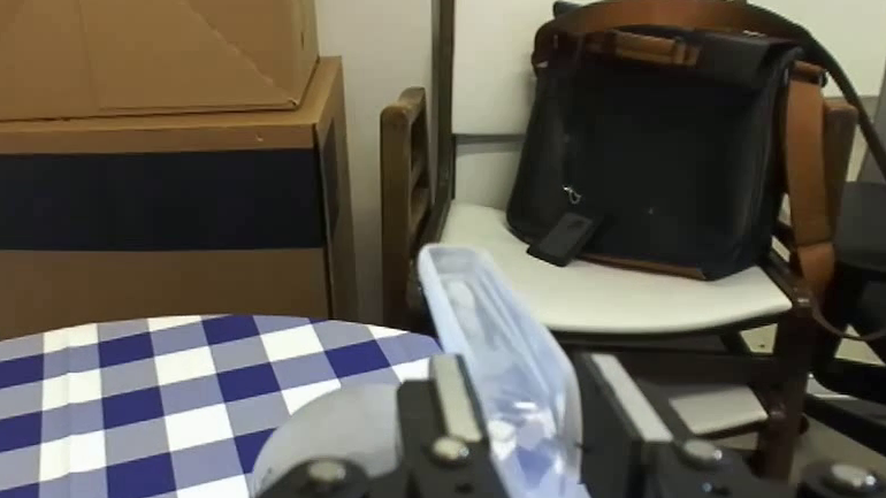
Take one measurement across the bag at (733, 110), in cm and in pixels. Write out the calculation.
Actual size ≈ 35.3 cm
Edge pixels: (709, 279), (749, 5)
Size in the image = √((749 − 709)² + (279 − 5)²) = 277 px
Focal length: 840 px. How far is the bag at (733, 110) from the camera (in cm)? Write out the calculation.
Distance from the camera = focal length × actual size ÷ size in the image = 840 × 35.3 ÷ 277 = 107.0 cm
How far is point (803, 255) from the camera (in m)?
1.088
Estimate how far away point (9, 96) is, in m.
1.147
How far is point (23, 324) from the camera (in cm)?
132.3
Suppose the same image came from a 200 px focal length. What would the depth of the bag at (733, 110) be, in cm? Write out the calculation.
Distance from the camera = focal length × actual size ÷ size in the image = 200 × 35.3 ÷ 277 = 25.5 cm
